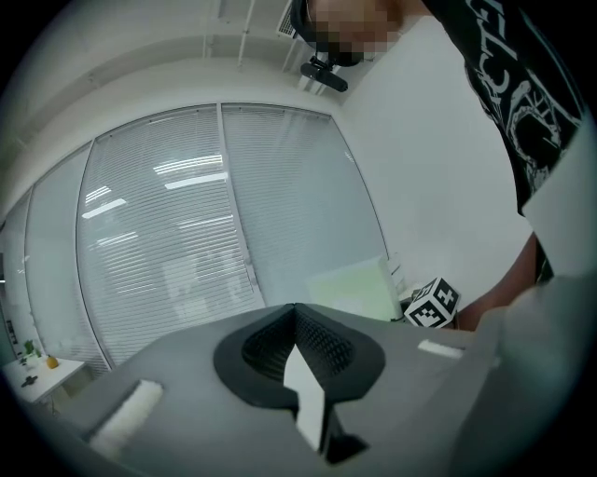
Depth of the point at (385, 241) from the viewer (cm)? About 115.9 centimetres.
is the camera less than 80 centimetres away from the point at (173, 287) Yes.
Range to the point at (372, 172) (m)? About 1.184 metres.
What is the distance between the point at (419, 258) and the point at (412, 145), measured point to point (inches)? About 36.6 inches.
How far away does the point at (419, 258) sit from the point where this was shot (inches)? About 36.6 inches.
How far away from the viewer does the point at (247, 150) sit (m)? About 0.772 metres.
